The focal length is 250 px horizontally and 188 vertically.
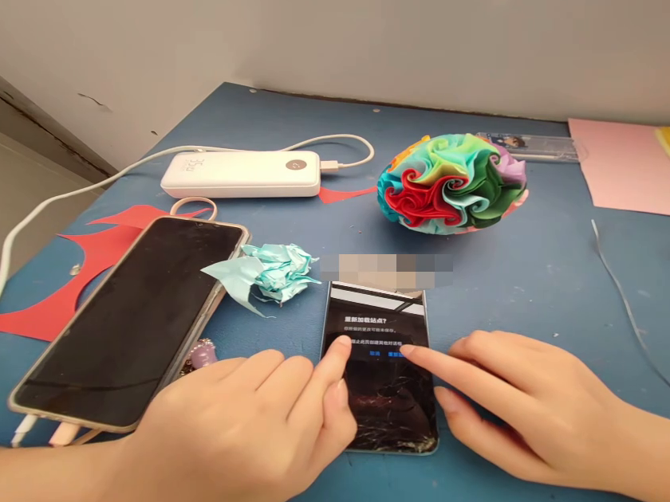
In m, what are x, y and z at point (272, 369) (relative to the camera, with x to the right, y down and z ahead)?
(-0.031, 0.079, 0.127)

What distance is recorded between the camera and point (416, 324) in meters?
0.182

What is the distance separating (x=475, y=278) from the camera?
210 mm

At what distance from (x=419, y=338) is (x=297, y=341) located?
0.089m

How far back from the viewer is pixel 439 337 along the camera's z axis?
7.24 inches

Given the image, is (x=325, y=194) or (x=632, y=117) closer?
(x=325, y=194)

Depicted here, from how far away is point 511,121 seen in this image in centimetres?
34.9

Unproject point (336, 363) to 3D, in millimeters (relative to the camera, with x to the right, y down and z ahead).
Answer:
(1, 86, 144)

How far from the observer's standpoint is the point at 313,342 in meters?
0.185

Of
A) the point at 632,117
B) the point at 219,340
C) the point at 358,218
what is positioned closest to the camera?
the point at 219,340

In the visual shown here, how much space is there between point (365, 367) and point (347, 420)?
0.170ft

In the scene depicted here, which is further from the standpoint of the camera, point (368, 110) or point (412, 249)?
point (368, 110)

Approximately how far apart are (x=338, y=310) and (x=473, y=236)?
0.158m

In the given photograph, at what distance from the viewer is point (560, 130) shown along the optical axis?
0.332 m

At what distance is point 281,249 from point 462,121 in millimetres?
367

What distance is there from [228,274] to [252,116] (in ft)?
1.063

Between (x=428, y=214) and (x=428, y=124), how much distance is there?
0.913ft

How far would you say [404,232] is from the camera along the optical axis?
0.239 meters

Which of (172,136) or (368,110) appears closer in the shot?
(172,136)

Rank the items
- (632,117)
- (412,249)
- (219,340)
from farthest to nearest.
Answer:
(632,117) → (412,249) → (219,340)

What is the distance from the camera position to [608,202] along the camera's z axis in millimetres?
257

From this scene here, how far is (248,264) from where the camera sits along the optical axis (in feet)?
0.568

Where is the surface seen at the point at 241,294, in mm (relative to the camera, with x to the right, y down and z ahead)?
(-62, 39, 172)
